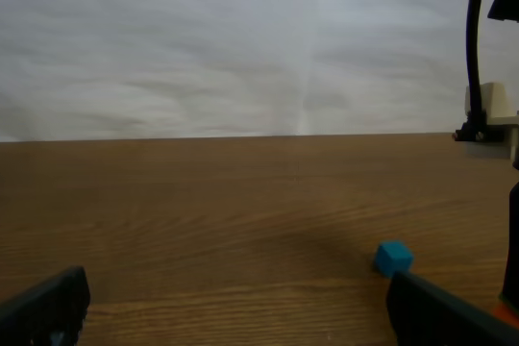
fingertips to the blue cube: 29 cm.
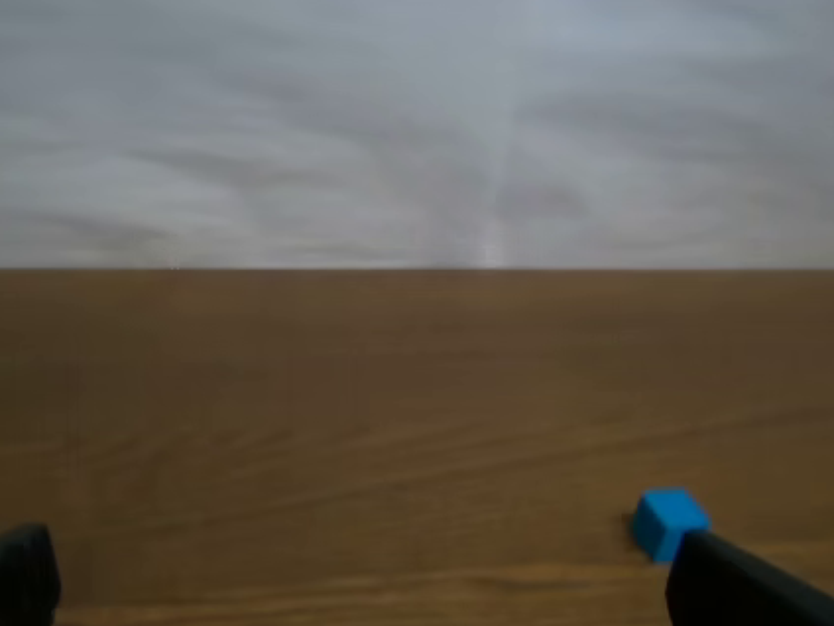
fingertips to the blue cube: 30 cm.
